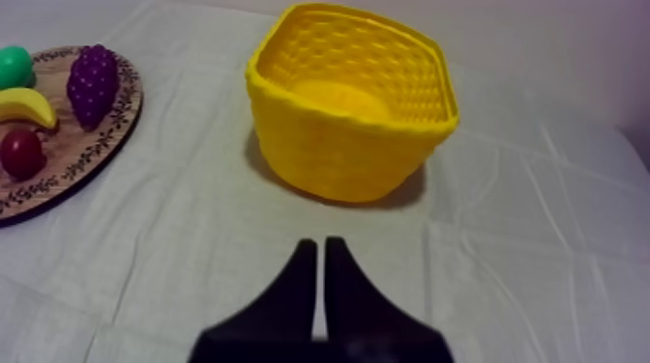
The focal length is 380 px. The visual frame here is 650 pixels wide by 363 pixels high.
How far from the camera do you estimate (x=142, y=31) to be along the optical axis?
1.600ft

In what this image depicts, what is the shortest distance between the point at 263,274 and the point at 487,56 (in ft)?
1.81

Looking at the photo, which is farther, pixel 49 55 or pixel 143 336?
pixel 49 55

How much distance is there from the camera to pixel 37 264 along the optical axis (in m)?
0.23

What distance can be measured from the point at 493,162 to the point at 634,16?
49.0cm

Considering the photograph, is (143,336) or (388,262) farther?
(388,262)

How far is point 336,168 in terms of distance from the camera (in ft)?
1.01

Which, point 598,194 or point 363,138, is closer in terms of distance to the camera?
point 363,138

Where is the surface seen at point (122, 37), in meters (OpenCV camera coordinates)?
(-0.321, -0.220, 0.469)

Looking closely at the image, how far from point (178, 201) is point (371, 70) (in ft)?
0.92

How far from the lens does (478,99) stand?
1.794ft

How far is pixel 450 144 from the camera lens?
17.63 inches

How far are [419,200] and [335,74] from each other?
0.20 metres

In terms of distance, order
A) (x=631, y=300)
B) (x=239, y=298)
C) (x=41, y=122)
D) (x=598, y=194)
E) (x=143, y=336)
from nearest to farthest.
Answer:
(x=143, y=336) → (x=239, y=298) → (x=41, y=122) → (x=631, y=300) → (x=598, y=194)

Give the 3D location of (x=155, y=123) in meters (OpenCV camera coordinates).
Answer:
(-0.192, -0.064, 0.364)

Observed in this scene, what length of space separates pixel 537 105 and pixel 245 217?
1.798ft

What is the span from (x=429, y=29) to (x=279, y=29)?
35.1 cm

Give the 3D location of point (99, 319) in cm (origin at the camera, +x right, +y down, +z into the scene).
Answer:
(-17.2, 9.9, 22.1)

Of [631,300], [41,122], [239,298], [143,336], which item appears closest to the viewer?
[143,336]

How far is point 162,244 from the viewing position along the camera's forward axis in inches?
10.86

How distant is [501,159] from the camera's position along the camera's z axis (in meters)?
0.46

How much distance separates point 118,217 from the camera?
281mm

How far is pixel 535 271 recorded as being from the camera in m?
0.34
